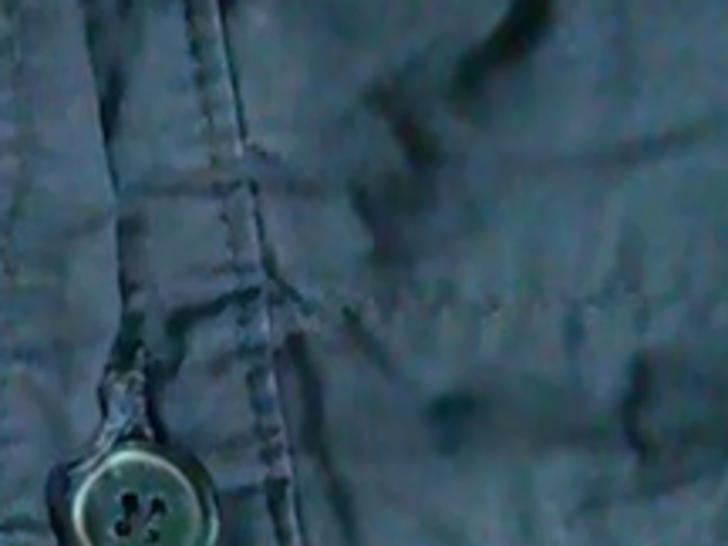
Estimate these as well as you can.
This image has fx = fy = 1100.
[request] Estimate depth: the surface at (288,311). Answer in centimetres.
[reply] 12.8 centimetres.
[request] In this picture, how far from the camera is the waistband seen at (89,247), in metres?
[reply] 0.118 metres.
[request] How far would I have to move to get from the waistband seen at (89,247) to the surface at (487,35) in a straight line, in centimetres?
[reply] 5.4 centimetres.
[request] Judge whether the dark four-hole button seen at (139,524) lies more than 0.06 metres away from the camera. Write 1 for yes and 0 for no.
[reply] 1
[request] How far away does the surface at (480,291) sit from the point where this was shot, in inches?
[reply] 5.4 inches.
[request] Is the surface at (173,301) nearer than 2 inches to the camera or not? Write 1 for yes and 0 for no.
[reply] 0
